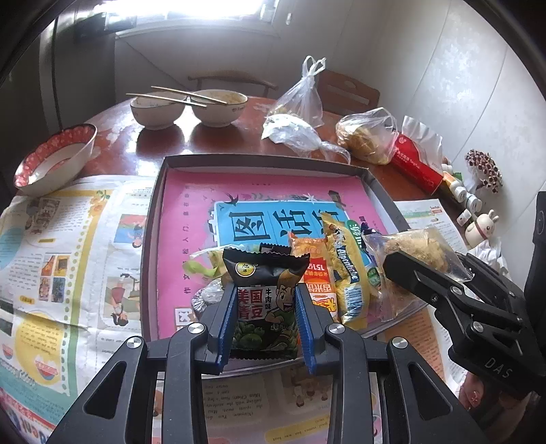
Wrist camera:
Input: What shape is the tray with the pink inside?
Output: The tray is rectangular.
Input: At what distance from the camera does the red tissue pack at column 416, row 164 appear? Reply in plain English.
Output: It's 41.6 cm away.
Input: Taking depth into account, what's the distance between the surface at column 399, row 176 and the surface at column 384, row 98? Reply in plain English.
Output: Approximately 91.2 cm.
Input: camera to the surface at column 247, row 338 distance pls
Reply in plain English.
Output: Estimated at 11.1 cm.
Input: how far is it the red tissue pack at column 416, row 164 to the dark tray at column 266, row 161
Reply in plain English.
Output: approx 41.4 cm
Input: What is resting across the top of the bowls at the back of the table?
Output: It is a pair of chopsticks.
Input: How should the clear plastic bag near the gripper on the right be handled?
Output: Grip gently, without tearing the plastic.
